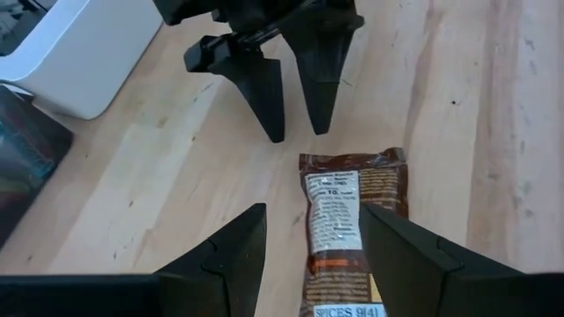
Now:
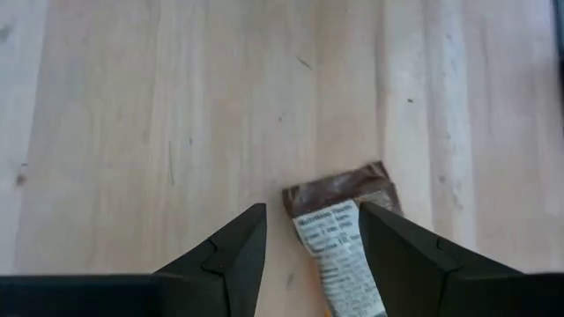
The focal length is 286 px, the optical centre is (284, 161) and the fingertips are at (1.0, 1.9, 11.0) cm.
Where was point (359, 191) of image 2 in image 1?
[364, 165]
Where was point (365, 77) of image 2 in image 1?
[401, 87]
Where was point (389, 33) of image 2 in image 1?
[438, 51]
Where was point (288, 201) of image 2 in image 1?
[303, 162]
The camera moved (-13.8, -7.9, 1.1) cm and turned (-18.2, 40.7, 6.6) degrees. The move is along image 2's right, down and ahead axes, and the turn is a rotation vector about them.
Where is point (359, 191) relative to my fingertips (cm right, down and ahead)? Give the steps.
In image 1: (364, 165)
Lens distortion: small
Without the rotation = (364, 165) rotated by (18.2, -40.7, -6.6) degrees = (141, 67)
Shift in x = 141 - 359 = -218 px
Pixels from centre = 141 - 284 = -143 px
Depth = (focal length × move right - pixels from centre × move ahead) / shift = (286 × (-13.8) - (-143) × 1.1) / (-218) = (-3946.8 - (-157.3)) / (-218) = -3789.5 / (-218) = 17.4 cm
Right of the camera = (x - centre x) × depth / focal length = (359 - 284) × 17.4 / 286 = 4.6 cm
Down from the camera = (y - centre y) × depth / focal length = (191 - 161) × 17.4 / 286 = 1.8 cm
Offset = (right, down, depth) - fingertips = (4.6, 1.8, 17.4) - (1.0, 1.9, 11.0) = (3.6, -0.1, 6.4) cm
Between the fingers? no
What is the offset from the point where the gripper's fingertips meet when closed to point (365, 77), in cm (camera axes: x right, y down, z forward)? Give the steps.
In image 1: (401, 87)
Lens distortion: small
Without the rotation = (401, 87) rotated by (18.2, -40.7, -6.6) degrees = (172, -26)
Shift in x = 172 - 365 = -193 px
Pixels from centre = 172 - 284 = -112 px
Depth = (focal length × move right - pixels from centre × move ahead) / shift = (286 × (-13.8) - (-112) × 1.1) / (-193) = (-3946.8 - (-123.2)) / (-193) = -3823.6 / (-193) = 19.8 cm
Right of the camera = (x - centre x) × depth / focal length = (365 - 284) × 19.8 / 286 = 5.6 cm
Down from the camera = (y - centre y) × depth / focal length = (77 - 161) × 19.8 / 286 = -5.8 cm
Offset = (right, down, depth) - fingertips = (5.6, -5.8, 19.8) - (1.0, 1.9, 11.0) = (4.6, -7.7, 8.8) cm
Between the fingers? no
